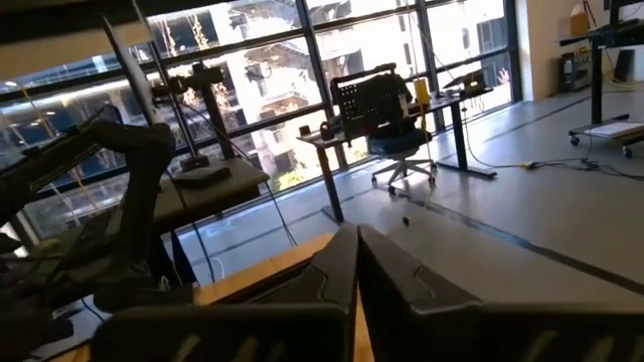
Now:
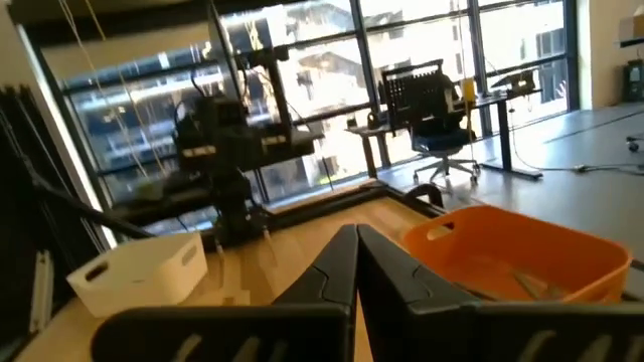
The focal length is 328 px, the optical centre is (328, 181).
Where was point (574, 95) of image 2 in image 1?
[517, 87]
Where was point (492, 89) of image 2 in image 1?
[444, 90]
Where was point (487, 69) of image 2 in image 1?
[436, 66]
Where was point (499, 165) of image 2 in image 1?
[455, 164]
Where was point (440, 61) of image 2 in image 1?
[392, 65]
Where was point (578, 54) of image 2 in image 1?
[518, 47]
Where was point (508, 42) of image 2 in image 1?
[452, 34]
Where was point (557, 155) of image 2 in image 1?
[508, 150]
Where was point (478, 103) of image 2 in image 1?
[432, 105]
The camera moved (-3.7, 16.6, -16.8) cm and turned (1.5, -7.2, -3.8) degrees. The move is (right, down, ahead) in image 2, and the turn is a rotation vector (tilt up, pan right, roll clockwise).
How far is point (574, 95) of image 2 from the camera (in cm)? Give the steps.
Match in image 1: (517, 87)
Lens distortion: small
Without the rotation = (517, 87) rotated by (-1.5, 7.2, 3.8) degrees = (581, 104)
Parallax in y = 104 - 95 = 9 px, too small to triangulate
Estimated depth ≈ 469.0 cm
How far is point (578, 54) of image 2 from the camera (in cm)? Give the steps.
Match in image 1: (518, 47)
Lens distortion: small
Without the rotation = (518, 47) rotated by (-1.5, 7.2, 3.8) degrees = (584, 61)
Parallax in y = 61 - 54 = 7 px, too small to triangulate
Estimated depth ≈ 453.5 cm
